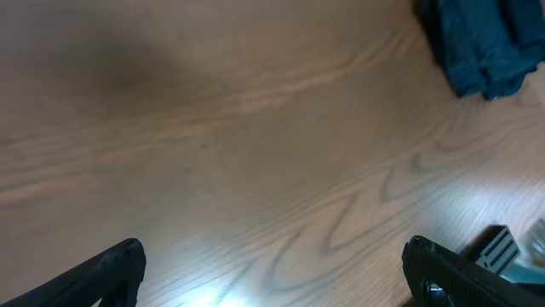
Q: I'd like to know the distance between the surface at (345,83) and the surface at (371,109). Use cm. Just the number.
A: 6.6
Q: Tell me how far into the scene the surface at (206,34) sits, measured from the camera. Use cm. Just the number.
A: 40.6
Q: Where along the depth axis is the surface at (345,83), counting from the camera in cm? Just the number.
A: 48.0
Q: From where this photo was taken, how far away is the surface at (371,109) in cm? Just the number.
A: 49.0
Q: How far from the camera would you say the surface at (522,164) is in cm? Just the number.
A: 61.7
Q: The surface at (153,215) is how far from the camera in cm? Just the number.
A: 33.5
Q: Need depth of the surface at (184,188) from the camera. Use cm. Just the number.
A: 35.4
